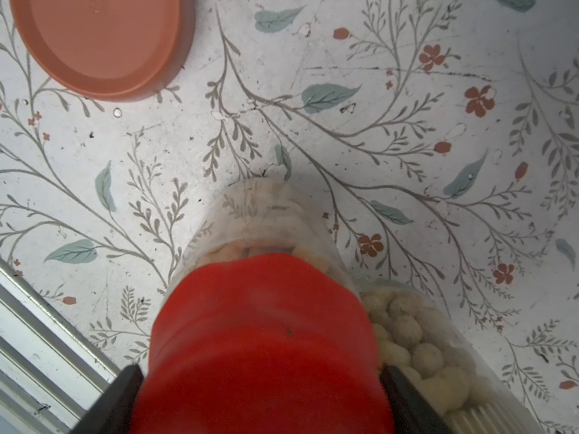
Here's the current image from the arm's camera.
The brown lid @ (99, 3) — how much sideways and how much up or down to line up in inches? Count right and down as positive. -3.1, -3.7
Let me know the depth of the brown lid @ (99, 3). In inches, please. 6.1
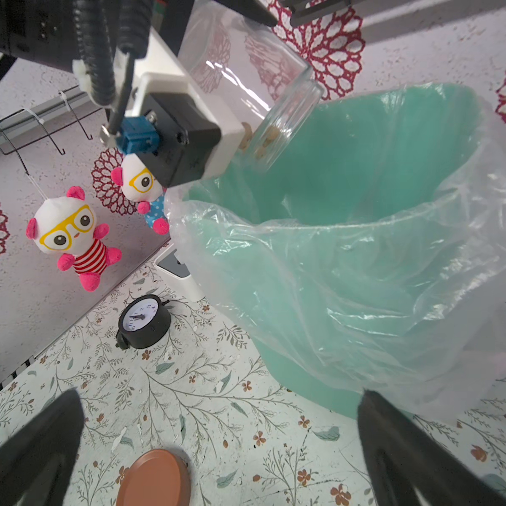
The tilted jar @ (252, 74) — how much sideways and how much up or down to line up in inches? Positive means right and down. 0.7, -3.9
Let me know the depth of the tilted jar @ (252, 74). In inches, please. 7.4
